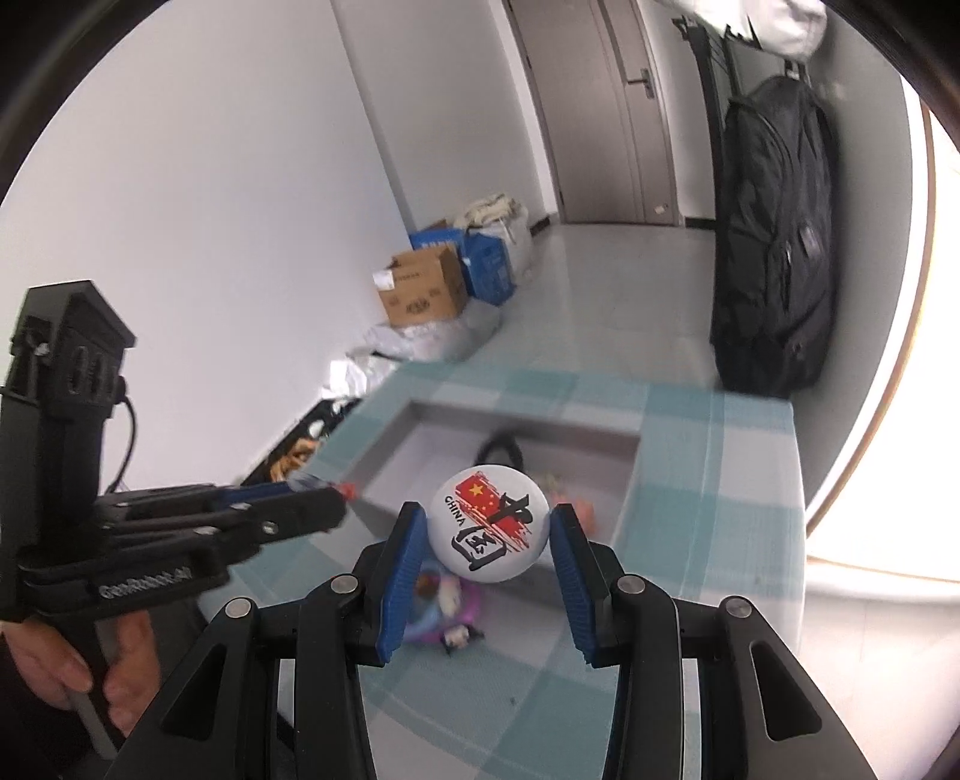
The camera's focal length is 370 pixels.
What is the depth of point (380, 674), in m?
0.18
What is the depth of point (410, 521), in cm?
10.5
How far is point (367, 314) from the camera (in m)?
1.25
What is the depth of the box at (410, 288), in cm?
126.1
